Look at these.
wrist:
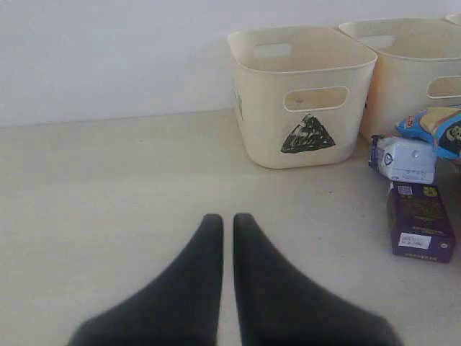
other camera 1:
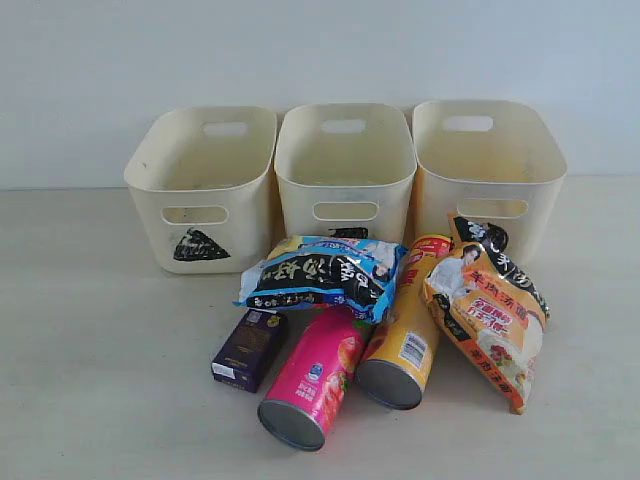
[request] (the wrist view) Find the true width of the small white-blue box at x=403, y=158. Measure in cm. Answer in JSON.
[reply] {"value_cm": 4.6}
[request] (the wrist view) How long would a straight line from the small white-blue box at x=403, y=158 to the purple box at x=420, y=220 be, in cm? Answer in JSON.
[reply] {"value_cm": 6.9}
